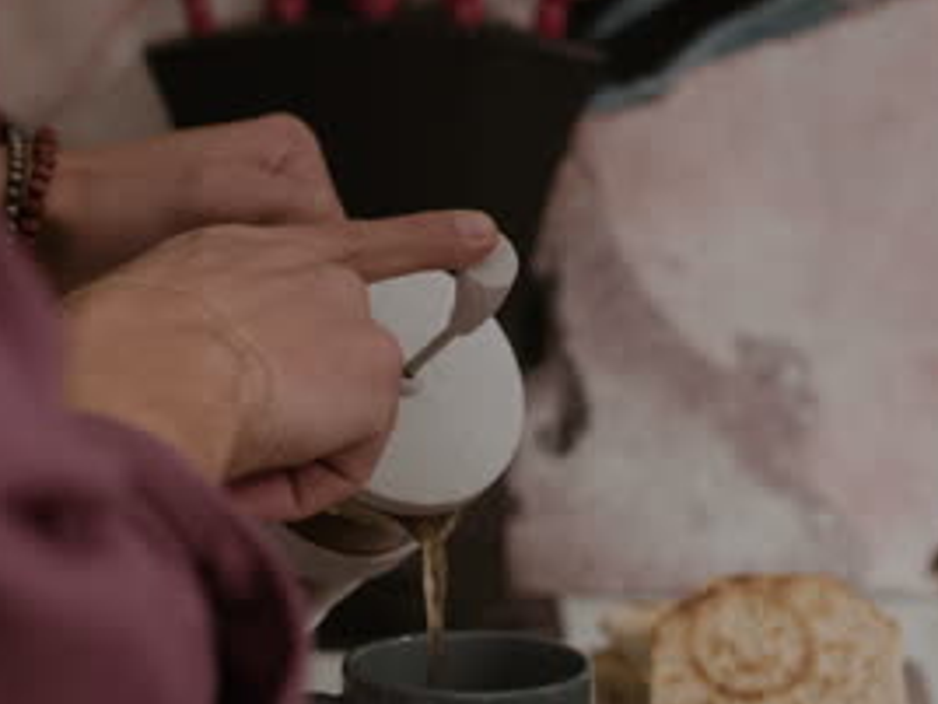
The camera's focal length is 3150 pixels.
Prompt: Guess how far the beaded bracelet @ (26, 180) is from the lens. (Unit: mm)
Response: 1197mm, roughly.

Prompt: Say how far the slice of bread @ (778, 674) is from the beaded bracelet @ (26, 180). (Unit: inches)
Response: About 15in apart.

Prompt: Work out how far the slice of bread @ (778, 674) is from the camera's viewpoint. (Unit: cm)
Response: Estimated at 131cm.

